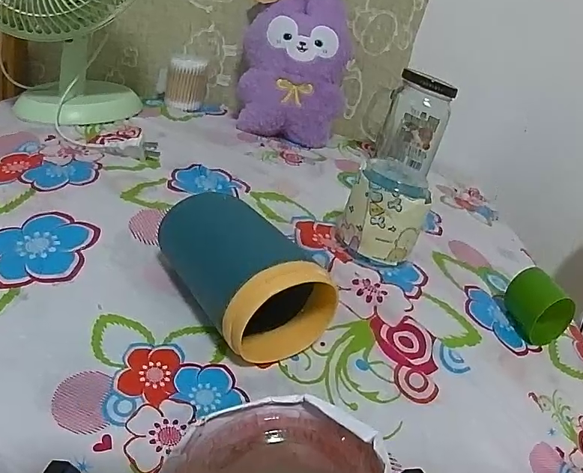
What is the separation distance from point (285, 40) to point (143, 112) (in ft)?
0.690

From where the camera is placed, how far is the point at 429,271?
1.304ft

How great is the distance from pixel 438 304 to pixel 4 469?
32.0 centimetres

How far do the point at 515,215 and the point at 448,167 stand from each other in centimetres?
18.0

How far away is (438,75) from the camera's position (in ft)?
2.175

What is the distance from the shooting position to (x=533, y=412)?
0.273 m

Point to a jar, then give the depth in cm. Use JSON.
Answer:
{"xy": [420, 126], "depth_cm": 55.8}

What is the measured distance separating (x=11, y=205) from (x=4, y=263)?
0.084 metres

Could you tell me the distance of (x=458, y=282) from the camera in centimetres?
39.5

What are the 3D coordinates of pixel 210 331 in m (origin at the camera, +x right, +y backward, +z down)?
(-0.046, -0.257, 0.054)

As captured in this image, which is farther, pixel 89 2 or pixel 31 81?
pixel 31 81

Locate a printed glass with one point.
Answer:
[386, 212]

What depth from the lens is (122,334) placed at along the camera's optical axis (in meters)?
0.237

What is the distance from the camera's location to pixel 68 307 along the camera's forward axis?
0.797 feet

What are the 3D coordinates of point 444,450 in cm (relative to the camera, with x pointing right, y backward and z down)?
(8.8, -22.5, 11.2)

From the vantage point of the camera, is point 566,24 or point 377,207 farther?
point 566,24

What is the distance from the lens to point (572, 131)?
69.8cm

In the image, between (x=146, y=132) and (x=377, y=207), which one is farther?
(x=146, y=132)

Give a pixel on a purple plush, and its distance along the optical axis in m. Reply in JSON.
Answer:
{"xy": [296, 63], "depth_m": 0.559}

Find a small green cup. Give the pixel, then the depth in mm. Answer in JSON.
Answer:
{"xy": [539, 306], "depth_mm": 334}

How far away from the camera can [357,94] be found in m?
0.680
